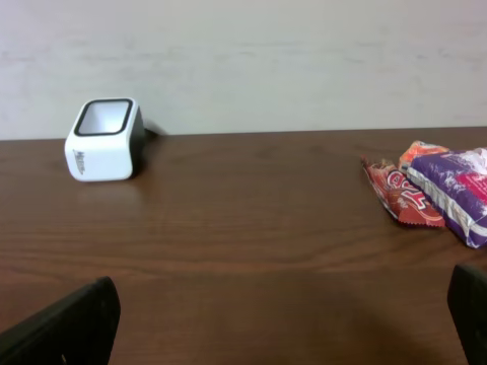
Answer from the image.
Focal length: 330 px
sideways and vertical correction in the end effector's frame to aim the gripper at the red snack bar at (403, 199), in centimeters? It's 14.5 centimeters to the right and 10.4 centimeters down in the gripper's frame.
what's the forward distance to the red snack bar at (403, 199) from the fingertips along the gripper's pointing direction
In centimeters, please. I'd say 26.4 centimeters.
